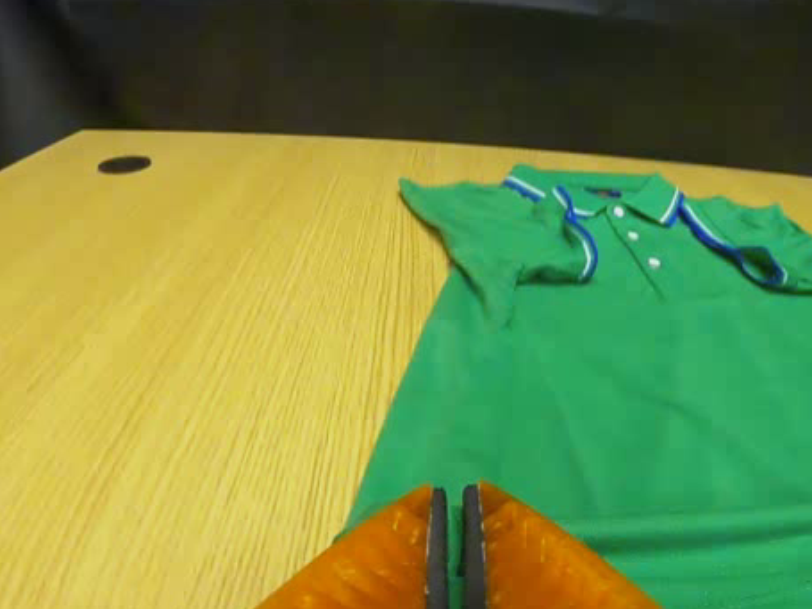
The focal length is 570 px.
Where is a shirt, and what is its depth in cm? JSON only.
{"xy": [664, 375], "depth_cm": 26.3}
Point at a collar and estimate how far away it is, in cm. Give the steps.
Location: (648, 197)
Edges: (505, 184), (679, 201)
Span in the image = √((679 − 505)² + (201 − 184)²) = 175 px
Actual span ≈ 15.5 cm
Distance = focal length × actual span ÷ span in the image = 570 × 15.5 ÷ 175 = 50.5 cm
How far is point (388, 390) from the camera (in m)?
0.250
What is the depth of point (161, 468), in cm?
19.0
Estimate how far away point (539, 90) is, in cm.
61.6
